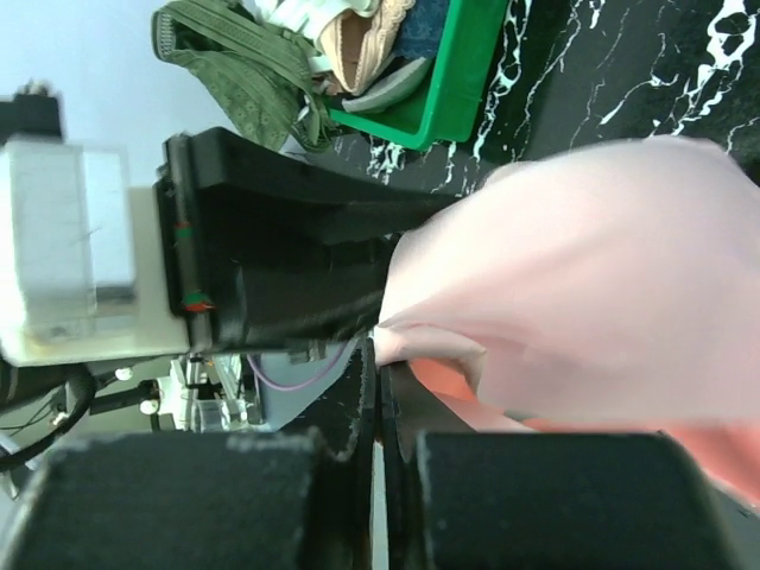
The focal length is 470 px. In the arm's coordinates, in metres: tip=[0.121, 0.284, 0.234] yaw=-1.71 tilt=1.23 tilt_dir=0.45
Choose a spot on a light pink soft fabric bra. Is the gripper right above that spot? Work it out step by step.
Light pink soft fabric bra: pixel (582, 296)
Going straight down, the gripper lands at: (698, 328)
Error right in the image ≈ 0.028 m, ignoring height (the point only appears left of the landing spot because of the viewpoint)
Error up in the image ≈ 0.018 m
Image right, in the arm's axes = (cos(yaw), sin(yaw)) = (cos(-1.71), sin(-1.71)) = (-0.139, -0.990)
Image up, in the arm's axes = (-sin(yaw), cos(yaw)) = (0.990, -0.139)
Move = error right * image right + error up * image up = 0.028 * (-0.139, -0.990) + 0.018 * (0.990, -0.139) = (0.014, -0.030) m
Target = tip + move = (0.121, 0.284) + (0.014, -0.030) = (0.135, 0.254) m
Distance to move = sqrt(0.014^2 + (-0.030)^2) = 0.033 m
Lined up (within 0.02 m)? 0.033 >= 0.02, so no
